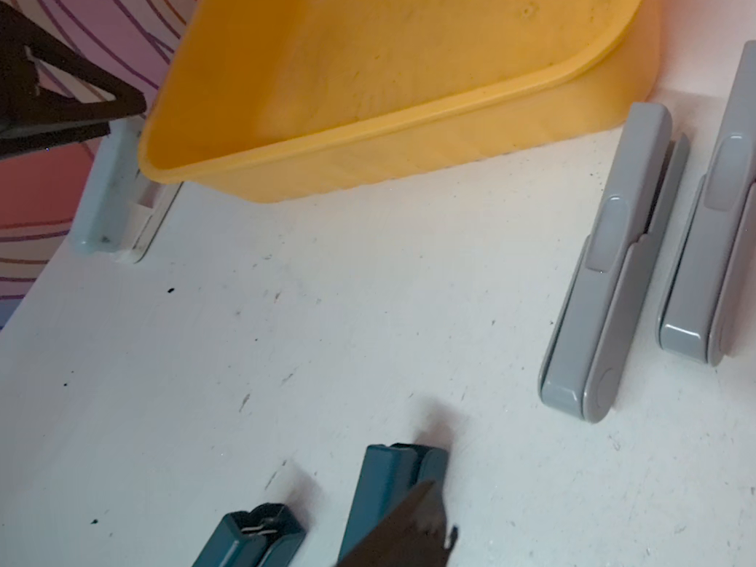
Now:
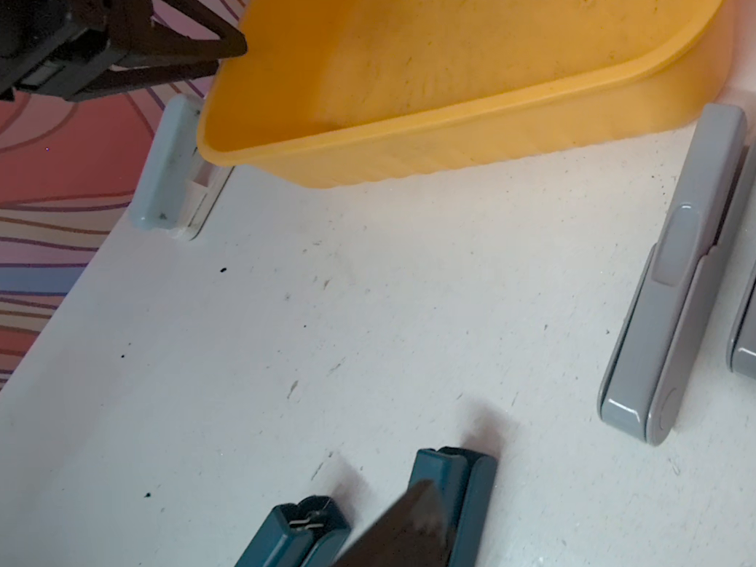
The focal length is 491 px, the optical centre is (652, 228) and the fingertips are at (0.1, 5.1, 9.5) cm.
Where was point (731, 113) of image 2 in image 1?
[655, 110]
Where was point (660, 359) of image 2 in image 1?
[594, 341]
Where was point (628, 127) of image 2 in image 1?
[566, 129]
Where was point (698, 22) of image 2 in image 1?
[618, 25]
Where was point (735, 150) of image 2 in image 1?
[661, 144]
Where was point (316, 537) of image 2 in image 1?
[269, 542]
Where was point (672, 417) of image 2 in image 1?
[611, 396]
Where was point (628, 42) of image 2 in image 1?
[566, 49]
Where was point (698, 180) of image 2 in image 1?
[625, 173]
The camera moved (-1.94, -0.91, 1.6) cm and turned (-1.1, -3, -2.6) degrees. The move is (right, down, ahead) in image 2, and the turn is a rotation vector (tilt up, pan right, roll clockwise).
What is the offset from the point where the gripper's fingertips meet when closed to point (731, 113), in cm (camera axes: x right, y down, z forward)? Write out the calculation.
In image 1: (655, 110)
Lens distortion: small
Without the rotation = (655, 110) rotated by (1.1, 3, 2.6) degrees = (686, 101)
Shift in x = 686 − 731 = -45 px
Pixels from centre = 686 − 652 = 34 px
Depth = (focal length × move right − pixels from centre × move ahead) ÷ shift = (491 × (-1.94) − 34 × 1.6) ÷ (-45) = (-952.54 − 54.4) ÷ (-45) = -1006.94 ÷ (-45) = 22.4 cm
Right of the camera ≈ 3.6 cm
Down from the camera ≈ -4.9 cm
From the fingertips = (right, down, depth) − fingertips = (3.6, -4.9, 22.4) − (0.1, 5.1, 9.5) = (3.5, -10.0, 12.9) cm
If I closed now, would that point be between the fingertips? no
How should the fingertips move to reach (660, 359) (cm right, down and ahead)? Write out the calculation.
In image 1: (594, 341)
Lens distortion: small
Without the rotation = (594, 341) rotated by (1.1, 3, 2.6) degrees = (615, 328)
Shift in x = 615 − 660 = -45 px
Pixels from centre = 615 − 652 = -37 px
Depth = (focal length × move right − pixels from centre × move ahead) ÷ shift = (491 × (-1.94) − (-37) × 1.6) ÷ (-45) = (-952.54 − (-59.2)) ÷ (-45) = -893.34 ÷ (-45) = 19.9 cm
Right of the camera ≈ 0.4 cm
Down from the camera ≈ 5.0 cm
From the fingertips = (right, down, depth) − fingertips = (0.4, 5.0, 19.9) − (0.1, 5.1, 9.5) = (0.3, -0.1, 10.4) cm
If I closed now, would that point be between the fingertips? no
